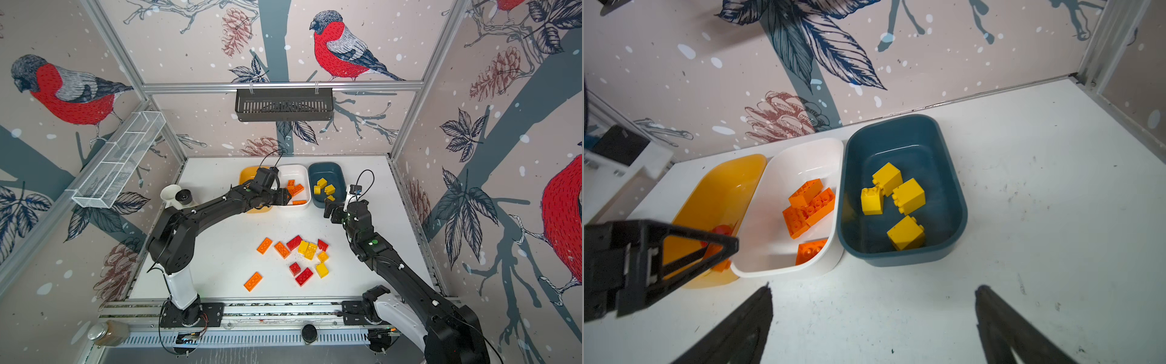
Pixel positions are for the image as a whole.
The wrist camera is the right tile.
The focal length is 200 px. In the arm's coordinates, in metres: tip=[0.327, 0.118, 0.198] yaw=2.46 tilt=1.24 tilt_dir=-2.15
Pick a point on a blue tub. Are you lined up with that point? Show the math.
Blue tub: pixel (959, 202)
Spot straight below the gripper: (919, 346)
Offset right in the picture ~ 0.075 m
Offset up in the picture ~ 0.122 m
Picture right, in the arm's axes = (cos(yaw), sin(yaw)) = (cos(2.46), sin(2.46)) = (-0.777, 0.630)
Picture up, in the arm's axes = (-sin(yaw), cos(yaw)) = (-0.630, -0.777)
Move = offset right * picture right + offset up * picture up = 0.075 * (-0.777, 0.630) + 0.122 * (-0.630, -0.777) = (-0.135, -0.048) m
Target = tip + move = (0.327, 0.118) + (-0.135, -0.048) = (0.192, 0.070) m
Length of the move = sqrt((-0.135)**2 + (-0.048)**2) = 0.143 m
Lined up (within 0.02 m)? 0.143 >= 0.02, so no
